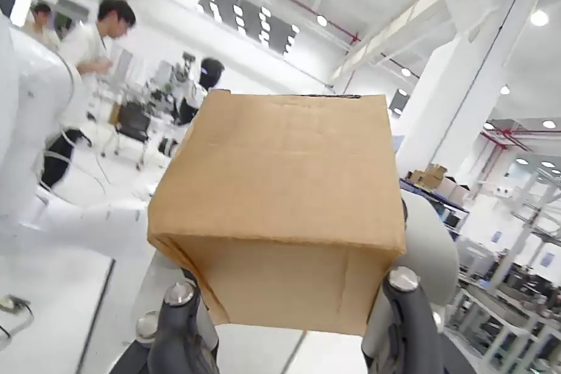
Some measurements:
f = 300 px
the carton broader than 6.9 in
True or false? false
What's the depth to the carton (inches)? 3.7
